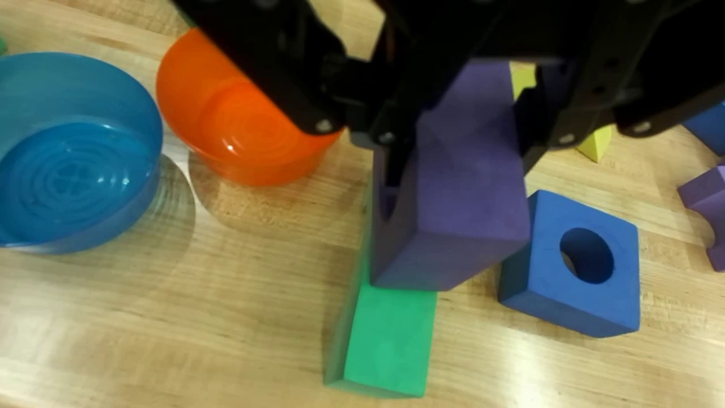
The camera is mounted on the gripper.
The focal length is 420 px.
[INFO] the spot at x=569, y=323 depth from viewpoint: 0.301 m
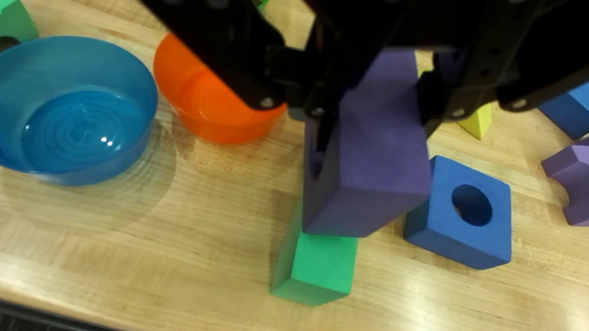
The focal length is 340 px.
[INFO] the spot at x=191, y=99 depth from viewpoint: 0.358 m
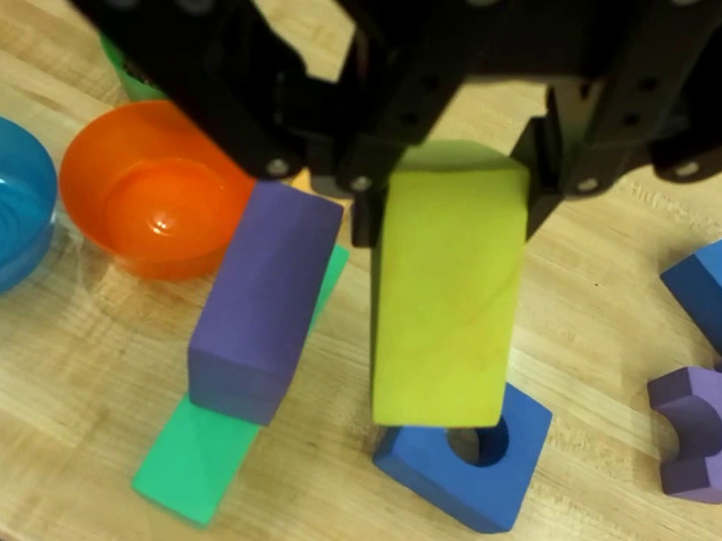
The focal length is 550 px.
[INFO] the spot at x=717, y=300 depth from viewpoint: 0.413 m
